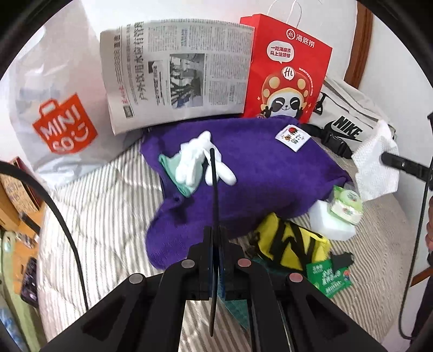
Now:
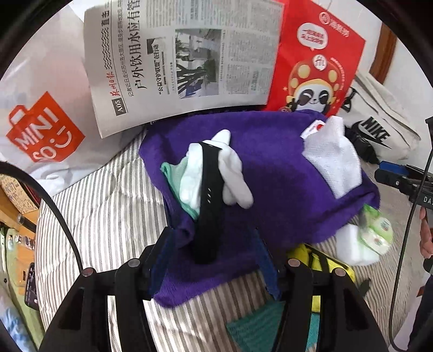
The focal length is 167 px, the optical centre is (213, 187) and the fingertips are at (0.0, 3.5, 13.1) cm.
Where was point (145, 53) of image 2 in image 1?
[146, 72]
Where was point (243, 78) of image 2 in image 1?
[222, 91]
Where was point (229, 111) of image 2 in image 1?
[212, 119]
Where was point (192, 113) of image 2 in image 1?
[182, 121]
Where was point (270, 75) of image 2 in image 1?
[244, 88]
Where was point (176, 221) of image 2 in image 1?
[170, 194]
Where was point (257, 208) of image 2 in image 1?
[238, 188]
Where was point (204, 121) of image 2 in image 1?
[192, 126]
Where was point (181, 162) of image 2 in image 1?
[174, 156]
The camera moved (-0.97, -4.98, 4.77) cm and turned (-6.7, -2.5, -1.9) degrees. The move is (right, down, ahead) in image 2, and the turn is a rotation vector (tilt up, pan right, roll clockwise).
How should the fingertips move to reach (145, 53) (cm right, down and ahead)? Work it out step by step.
Match in image 1: (146, 72)
Lens distortion: too large to triangulate
Depth: about 14.1 cm
Right of the camera: about -8.4 cm
Down from the camera: about -16.6 cm
From the fingertips = (right, down, depth) - fingertips = (-8.4, -16.6, 14.1) - (0.0, 3.5, 13.1) = (-8.4, -20.1, 1.0) cm
Would closing now pinch that exact spot? no
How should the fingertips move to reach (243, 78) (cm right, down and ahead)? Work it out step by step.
Match in image 1: (222, 91)
Lens distortion: too large to triangulate
Depth: about 21.0 cm
Right of the camera: about 4.5 cm
Down from the camera: about -16.6 cm
From the fingertips = (right, down, depth) - fingertips = (4.5, -16.6, 21.0) - (0.0, 3.5, 13.1) = (4.5, -20.1, 7.9) cm
Would closing now pinch that exact spot? no
